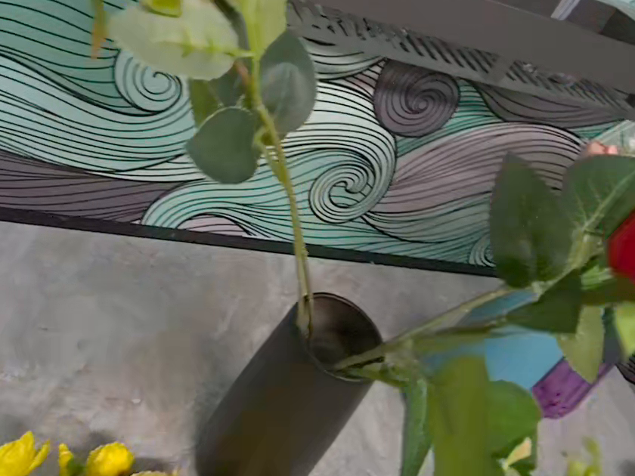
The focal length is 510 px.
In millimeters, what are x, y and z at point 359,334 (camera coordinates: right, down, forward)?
(27, 66, 387)

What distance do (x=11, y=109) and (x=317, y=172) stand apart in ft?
1.28

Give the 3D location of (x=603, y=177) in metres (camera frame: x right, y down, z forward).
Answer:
(0.106, -0.022, 0.214)

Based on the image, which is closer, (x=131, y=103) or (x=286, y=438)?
(x=286, y=438)

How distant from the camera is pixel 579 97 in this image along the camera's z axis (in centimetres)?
52.6

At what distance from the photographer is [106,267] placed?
1.889ft

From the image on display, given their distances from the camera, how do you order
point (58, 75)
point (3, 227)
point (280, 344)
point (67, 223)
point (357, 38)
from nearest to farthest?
point (280, 344) < point (357, 38) < point (58, 75) < point (3, 227) < point (67, 223)

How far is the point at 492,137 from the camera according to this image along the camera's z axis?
748 millimetres

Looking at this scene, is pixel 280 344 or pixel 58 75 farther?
pixel 58 75

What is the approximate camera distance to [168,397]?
506mm

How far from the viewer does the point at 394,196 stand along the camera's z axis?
77.8cm

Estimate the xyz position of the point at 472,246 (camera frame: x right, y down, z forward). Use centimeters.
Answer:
(24.6, 1.3, 90.3)

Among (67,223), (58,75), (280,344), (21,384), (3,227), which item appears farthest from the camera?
(67,223)

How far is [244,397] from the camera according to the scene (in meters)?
0.41

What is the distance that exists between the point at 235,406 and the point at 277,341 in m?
0.08

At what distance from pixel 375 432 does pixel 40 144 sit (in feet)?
1.61

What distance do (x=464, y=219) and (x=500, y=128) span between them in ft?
0.53

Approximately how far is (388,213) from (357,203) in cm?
5.8

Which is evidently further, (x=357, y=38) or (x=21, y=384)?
(x=21, y=384)

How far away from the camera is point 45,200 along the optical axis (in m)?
0.60

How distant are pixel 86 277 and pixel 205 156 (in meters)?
0.41

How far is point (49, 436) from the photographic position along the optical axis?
0.43 metres

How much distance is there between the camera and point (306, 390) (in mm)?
355
